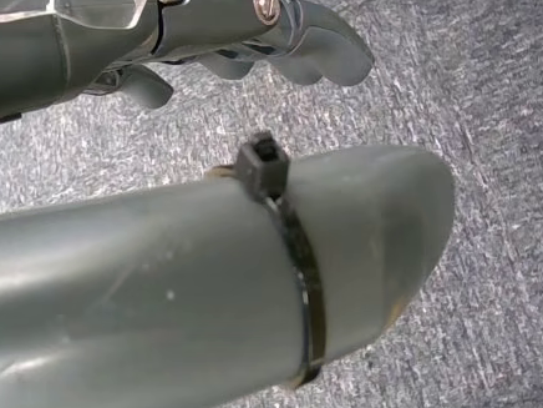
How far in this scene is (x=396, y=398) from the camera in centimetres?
60.6

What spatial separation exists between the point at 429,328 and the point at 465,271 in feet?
0.24

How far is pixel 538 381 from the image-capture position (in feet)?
1.80

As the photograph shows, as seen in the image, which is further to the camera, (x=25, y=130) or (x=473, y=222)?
(x=25, y=130)

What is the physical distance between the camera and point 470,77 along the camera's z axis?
0.64 meters

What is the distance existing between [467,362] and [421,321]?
62mm

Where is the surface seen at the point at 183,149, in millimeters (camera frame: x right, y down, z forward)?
(-139, -86, 837)

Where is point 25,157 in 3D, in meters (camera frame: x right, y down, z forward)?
(-0.493, -0.092, 1.039)

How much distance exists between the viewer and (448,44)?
664 millimetres

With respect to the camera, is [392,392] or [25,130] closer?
[392,392]

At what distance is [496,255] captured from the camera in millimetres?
589

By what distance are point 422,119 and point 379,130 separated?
2.12 inches

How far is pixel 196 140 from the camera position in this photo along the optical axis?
2.722ft

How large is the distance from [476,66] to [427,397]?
378 mm

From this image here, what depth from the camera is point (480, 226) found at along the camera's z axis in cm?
60.3

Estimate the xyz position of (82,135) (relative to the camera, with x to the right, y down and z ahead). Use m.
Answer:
(-0.349, -0.126, 0.966)

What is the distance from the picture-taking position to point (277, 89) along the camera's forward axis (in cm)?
77.3

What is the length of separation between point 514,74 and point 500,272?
22.3 centimetres

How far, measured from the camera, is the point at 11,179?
1.05 m

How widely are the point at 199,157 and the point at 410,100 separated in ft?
1.05
